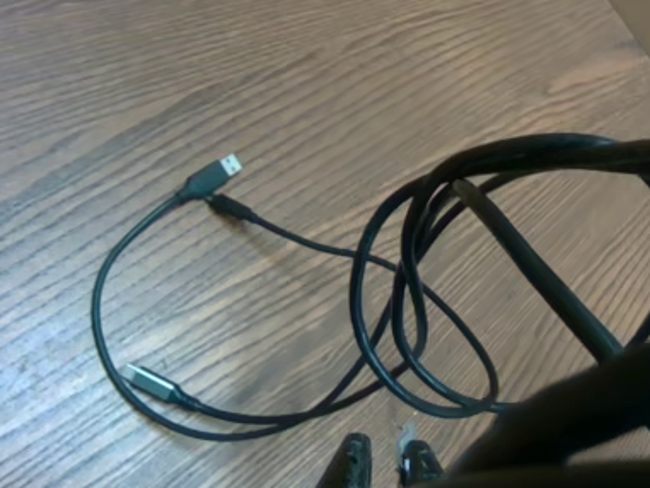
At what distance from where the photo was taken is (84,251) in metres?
0.320

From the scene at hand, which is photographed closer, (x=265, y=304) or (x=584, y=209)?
(x=265, y=304)

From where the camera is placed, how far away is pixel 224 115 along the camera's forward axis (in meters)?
0.391

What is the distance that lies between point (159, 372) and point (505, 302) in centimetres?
26.5

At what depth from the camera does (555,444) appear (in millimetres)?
67

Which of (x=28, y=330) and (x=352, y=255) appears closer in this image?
(x=28, y=330)

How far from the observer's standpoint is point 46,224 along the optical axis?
0.319 m

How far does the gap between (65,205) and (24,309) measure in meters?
0.062

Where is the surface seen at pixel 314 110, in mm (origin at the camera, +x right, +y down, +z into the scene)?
(-6, -100, 426)

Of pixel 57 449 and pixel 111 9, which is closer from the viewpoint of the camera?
pixel 57 449

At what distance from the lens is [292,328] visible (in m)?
0.352

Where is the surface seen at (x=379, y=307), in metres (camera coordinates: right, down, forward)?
(0.039, 0.044, 0.381)

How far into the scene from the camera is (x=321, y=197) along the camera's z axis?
0.398m

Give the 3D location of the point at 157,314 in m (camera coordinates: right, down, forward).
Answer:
(-0.092, 0.040, 0.323)

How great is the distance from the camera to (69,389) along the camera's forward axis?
0.291 meters

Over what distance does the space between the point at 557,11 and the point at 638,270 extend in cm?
32.6

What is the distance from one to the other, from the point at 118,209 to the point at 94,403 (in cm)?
11.0

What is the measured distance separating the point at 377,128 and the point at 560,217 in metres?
0.198

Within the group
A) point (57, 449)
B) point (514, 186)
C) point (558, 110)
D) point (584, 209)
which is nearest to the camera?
point (57, 449)

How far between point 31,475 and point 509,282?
344 millimetres

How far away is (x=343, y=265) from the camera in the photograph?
1.259ft

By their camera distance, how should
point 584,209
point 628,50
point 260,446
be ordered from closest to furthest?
point 260,446, point 584,209, point 628,50

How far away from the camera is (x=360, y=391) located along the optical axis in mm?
353
